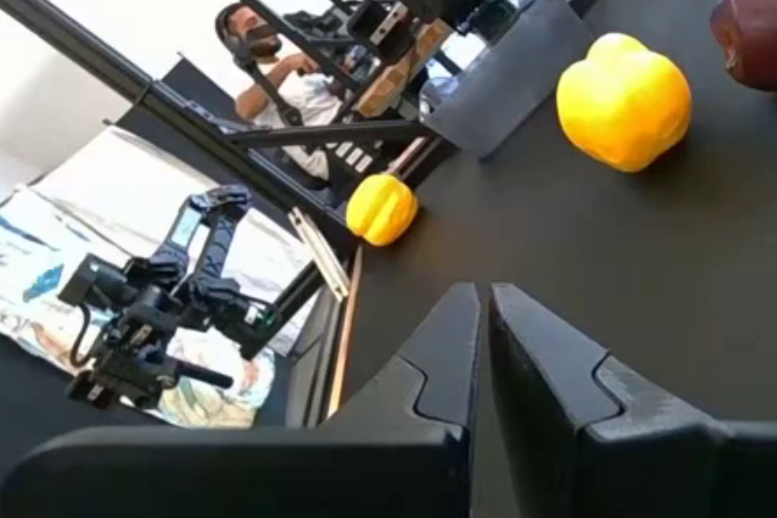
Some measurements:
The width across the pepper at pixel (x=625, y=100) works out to seventy-seven millimetres.
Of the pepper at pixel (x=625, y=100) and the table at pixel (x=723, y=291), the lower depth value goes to the table.
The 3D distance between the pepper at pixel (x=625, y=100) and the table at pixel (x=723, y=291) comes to one hundred thirty-one millimetres.
